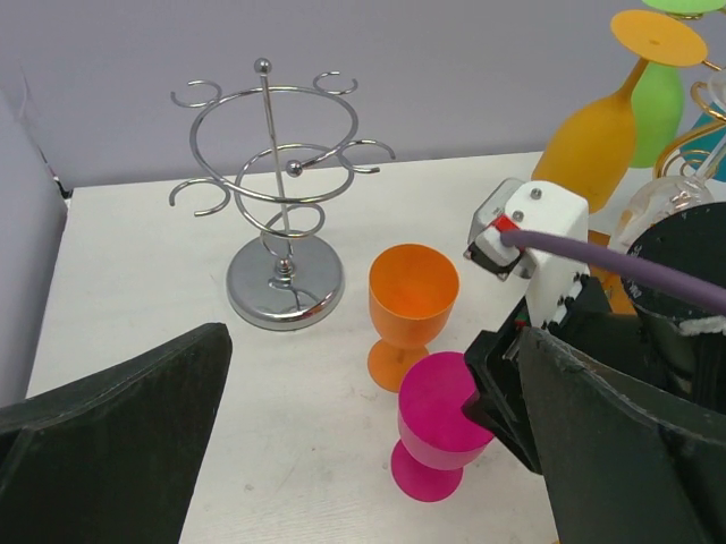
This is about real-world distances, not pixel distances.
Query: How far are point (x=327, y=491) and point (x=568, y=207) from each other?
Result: 37.7cm
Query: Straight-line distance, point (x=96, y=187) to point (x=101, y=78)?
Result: 17.6cm
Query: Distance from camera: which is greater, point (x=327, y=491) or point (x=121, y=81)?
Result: point (x=121, y=81)
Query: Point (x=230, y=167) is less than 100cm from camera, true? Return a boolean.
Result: true
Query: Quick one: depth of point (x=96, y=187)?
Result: 73.1cm
